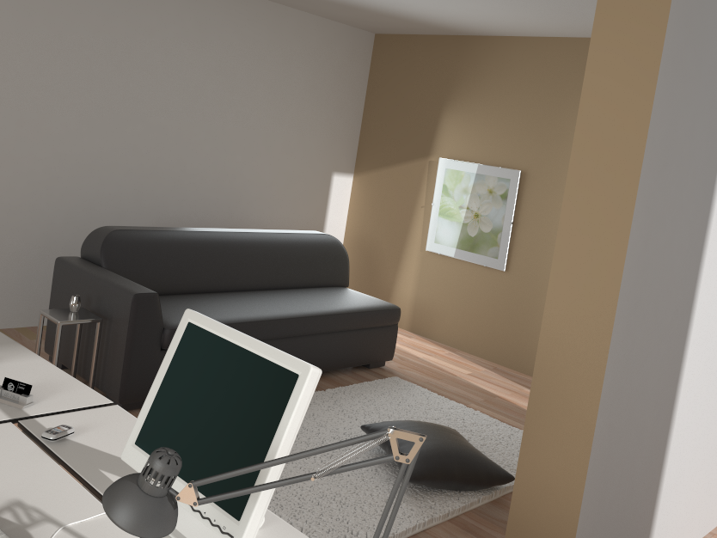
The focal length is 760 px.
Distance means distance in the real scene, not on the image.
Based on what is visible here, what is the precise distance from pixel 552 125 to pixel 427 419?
2565 mm

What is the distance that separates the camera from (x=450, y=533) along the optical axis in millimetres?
3370

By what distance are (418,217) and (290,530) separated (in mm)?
5049

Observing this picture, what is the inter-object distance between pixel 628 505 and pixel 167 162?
410 cm

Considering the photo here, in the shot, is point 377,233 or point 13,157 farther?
point 377,233

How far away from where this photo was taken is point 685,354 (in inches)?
120

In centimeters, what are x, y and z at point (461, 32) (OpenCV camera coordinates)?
(86, -198, 617)

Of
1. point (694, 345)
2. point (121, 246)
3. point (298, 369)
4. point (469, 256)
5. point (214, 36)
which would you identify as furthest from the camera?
point (469, 256)

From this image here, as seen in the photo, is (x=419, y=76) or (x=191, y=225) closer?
(x=191, y=225)

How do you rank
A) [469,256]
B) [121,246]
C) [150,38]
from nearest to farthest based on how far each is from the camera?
[121,246] < [150,38] < [469,256]

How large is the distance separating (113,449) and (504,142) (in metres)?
4.65

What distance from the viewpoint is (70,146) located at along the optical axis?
5143mm

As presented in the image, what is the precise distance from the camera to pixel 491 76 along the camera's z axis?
613cm

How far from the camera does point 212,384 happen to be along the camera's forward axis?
1.75 meters

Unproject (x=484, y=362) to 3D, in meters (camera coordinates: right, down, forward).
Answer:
(1.01, 0.74, 6.18)

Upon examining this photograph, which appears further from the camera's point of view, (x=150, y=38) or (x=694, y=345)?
(x=150, y=38)

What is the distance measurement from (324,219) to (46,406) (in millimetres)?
4921

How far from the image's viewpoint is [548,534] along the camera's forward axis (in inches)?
105

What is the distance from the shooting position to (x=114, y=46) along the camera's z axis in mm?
5191

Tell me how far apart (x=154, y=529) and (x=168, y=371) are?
0.58 metres

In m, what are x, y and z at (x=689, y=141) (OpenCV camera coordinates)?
(1.16, -0.45, 2.63)

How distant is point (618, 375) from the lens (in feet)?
8.50

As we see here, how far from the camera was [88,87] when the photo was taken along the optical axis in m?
5.13
